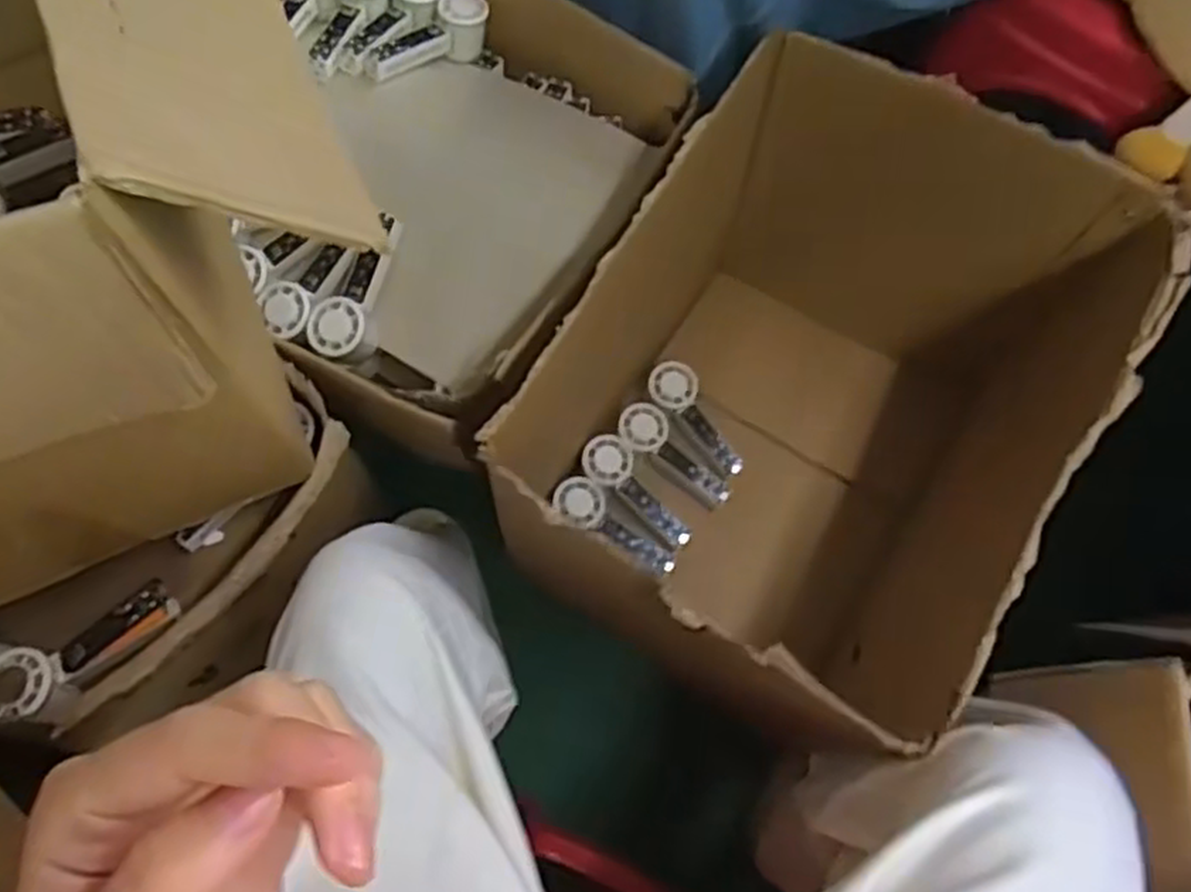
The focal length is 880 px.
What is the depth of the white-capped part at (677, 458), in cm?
101.0
